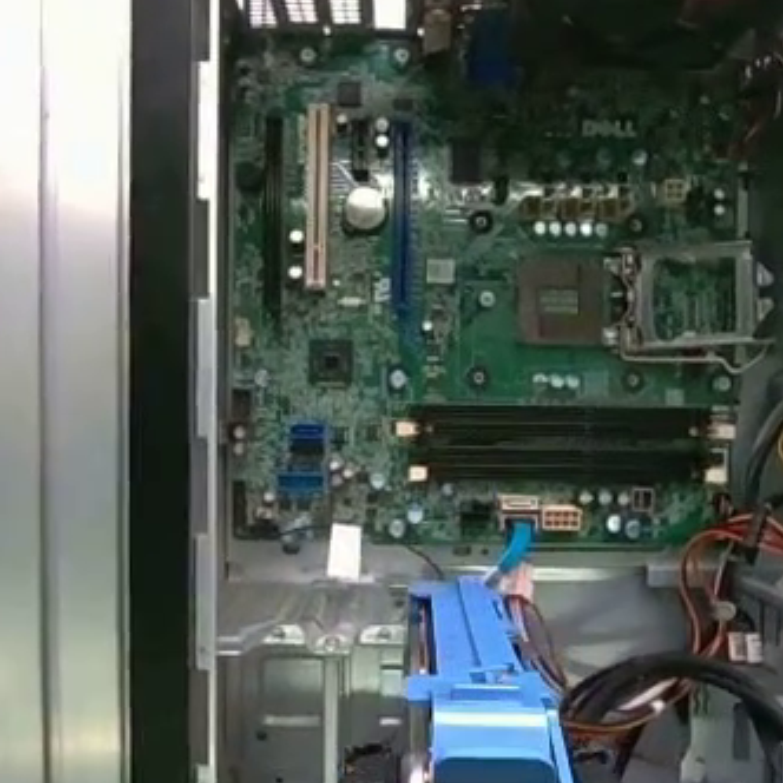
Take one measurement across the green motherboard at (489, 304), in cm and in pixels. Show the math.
Actual span: about 21.6 cm
Edges: (486, 539), (493, 89)
Apparent span = sqrt((493 - 486)^2 + (539 - 89)^2) = 450 px
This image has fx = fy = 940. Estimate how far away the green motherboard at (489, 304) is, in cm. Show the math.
Depth = focal length * actual span / apparent span = 940 * 21.6 / 450 = 45.1 cm
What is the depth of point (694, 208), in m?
0.45
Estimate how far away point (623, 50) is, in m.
0.38
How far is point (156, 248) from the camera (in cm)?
29.2
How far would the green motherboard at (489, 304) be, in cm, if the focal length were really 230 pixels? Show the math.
Depth = focal length * actual span / apparent span = 230 * 21.6 / 450 = 11.0 cm
